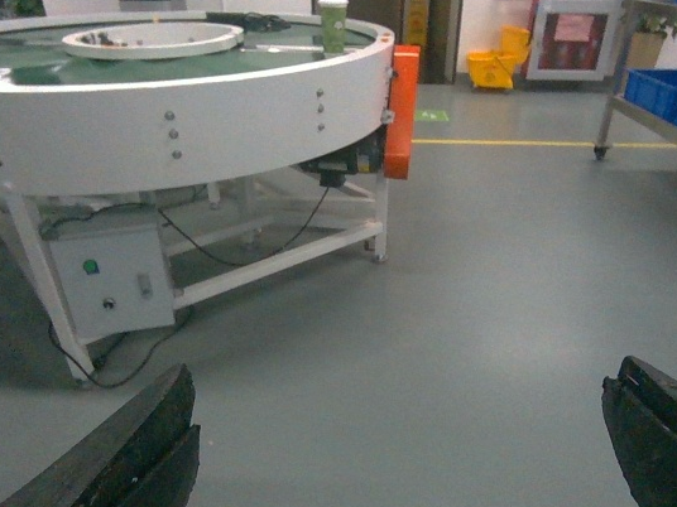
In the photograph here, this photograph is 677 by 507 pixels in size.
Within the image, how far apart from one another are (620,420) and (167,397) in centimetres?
9.5

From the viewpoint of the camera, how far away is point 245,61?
1.559 metres

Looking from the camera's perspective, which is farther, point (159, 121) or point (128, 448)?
point (159, 121)

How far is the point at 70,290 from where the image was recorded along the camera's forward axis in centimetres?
133.1

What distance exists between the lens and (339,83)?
4.430 feet

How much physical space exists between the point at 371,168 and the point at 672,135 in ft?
5.261

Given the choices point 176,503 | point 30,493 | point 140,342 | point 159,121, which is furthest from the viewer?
point 140,342

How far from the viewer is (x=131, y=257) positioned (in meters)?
1.339

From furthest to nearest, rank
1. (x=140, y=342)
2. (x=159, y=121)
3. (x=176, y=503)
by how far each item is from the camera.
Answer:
(x=140, y=342)
(x=159, y=121)
(x=176, y=503)

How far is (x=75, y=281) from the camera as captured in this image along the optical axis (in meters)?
1.324

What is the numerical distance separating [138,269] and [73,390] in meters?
0.444

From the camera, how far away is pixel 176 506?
0.109m

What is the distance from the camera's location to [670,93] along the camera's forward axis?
2374 mm

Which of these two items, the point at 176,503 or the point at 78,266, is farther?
the point at 78,266

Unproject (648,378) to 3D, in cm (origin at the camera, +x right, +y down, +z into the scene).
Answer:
(5.4, 2.2, 8.6)

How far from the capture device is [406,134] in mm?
1658

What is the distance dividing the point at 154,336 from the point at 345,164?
0.845 meters

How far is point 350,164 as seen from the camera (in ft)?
5.623

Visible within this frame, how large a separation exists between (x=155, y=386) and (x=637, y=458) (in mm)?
96

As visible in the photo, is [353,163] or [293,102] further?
[353,163]

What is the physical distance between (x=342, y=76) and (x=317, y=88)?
0.326 ft

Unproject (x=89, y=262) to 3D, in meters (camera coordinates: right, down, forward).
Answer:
(-0.625, 0.024, 1.310)

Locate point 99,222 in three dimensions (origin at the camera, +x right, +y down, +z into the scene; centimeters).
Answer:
(-61.0, -7.9, 133.2)
